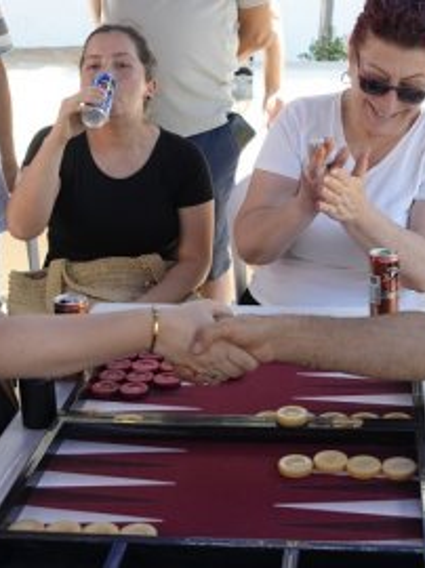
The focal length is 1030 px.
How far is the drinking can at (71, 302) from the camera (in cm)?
208.6
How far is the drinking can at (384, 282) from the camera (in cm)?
222.5
